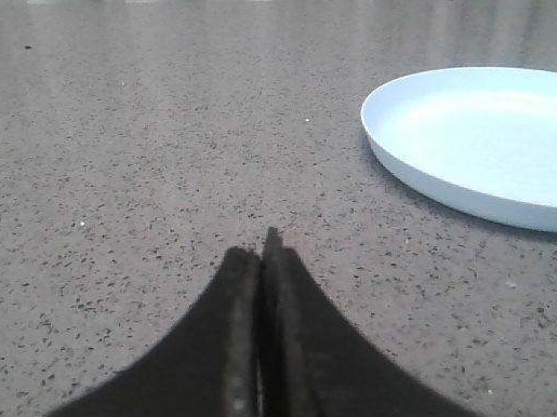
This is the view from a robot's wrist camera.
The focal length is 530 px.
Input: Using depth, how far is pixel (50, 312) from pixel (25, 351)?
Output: about 1.9 centimetres
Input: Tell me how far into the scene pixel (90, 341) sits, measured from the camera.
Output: about 19.1 centimetres
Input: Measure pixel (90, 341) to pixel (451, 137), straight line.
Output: about 24.0 centimetres
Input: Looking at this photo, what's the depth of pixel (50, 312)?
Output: about 20.4 centimetres
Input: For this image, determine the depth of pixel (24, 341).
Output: about 19.1 centimetres
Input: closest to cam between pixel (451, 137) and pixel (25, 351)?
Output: pixel (25, 351)
